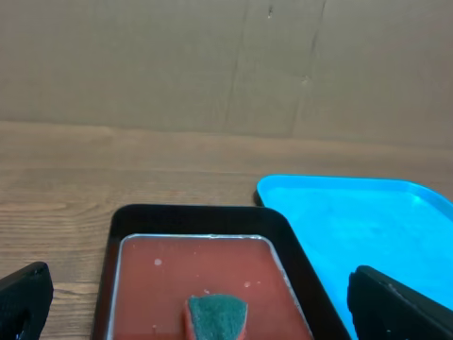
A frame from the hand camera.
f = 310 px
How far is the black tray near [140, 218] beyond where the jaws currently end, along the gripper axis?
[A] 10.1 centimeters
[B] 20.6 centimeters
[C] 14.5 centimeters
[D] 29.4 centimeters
[B]
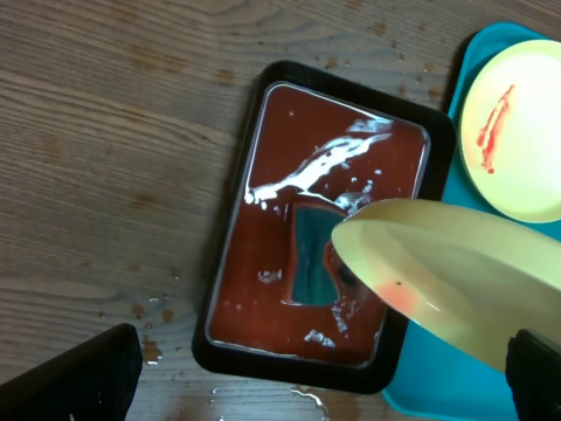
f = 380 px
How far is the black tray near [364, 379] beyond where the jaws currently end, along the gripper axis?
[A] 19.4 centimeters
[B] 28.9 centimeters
[A]
